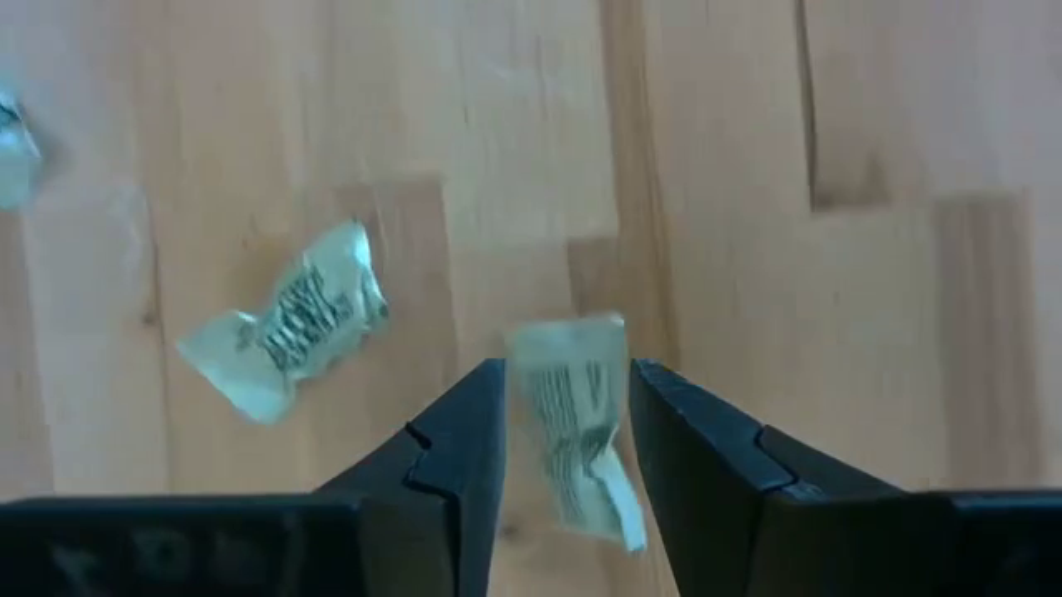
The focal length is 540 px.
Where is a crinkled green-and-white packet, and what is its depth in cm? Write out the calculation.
Position in the image: (259, 350)
Edges: (218, 389), (374, 273)
Size in the image = √((374 − 218)² + (389 − 273)²) = 194 px
Actual size ≈ 5.2 cm
Depth = focal length × actual size / size in the image = 540 × 5.2 / 194 = 14.5 cm
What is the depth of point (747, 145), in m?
0.124
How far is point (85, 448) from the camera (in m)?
0.160
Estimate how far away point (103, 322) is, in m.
0.157
